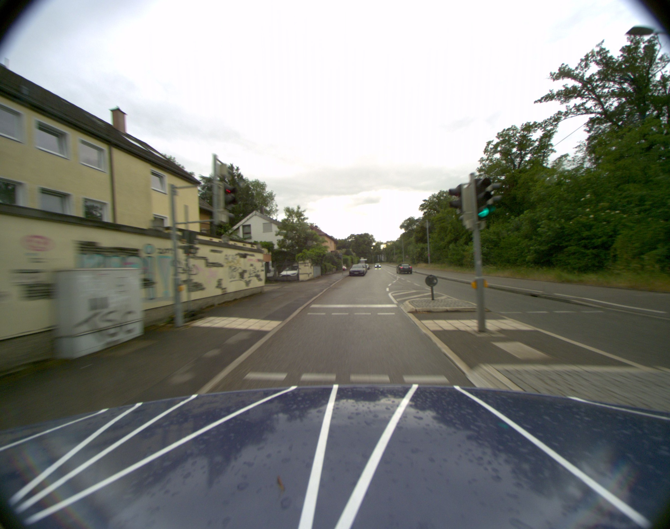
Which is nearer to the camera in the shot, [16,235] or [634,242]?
[16,235]

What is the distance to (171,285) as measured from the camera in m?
5.46

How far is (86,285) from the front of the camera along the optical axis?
3.95 meters

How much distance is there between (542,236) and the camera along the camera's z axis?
46.7ft

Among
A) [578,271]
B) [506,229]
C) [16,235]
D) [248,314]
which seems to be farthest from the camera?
[506,229]

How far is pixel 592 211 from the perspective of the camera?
13702 mm

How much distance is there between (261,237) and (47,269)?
3134cm

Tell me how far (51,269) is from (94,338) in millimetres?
1304

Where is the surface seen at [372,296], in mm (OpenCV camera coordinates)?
(1848, 1486, 11886)

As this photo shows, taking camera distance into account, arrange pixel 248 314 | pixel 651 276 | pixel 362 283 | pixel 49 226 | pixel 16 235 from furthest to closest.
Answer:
pixel 362 283
pixel 651 276
pixel 248 314
pixel 49 226
pixel 16 235

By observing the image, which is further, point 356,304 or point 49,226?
point 356,304

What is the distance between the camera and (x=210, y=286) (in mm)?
7883

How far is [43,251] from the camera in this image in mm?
3761

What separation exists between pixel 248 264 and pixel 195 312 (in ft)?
12.3

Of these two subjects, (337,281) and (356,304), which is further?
(337,281)

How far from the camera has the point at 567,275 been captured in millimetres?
13302

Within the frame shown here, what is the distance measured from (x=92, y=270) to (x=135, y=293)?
2.53ft

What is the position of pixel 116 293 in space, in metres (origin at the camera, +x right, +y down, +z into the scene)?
(-4.13, 0.50, 4.42)

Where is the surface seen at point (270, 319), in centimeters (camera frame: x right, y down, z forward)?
(-195, 155, 696)

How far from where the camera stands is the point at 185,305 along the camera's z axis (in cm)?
672

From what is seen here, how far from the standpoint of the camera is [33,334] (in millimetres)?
3613

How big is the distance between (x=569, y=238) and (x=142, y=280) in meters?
20.7

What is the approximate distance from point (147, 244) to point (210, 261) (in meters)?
2.32
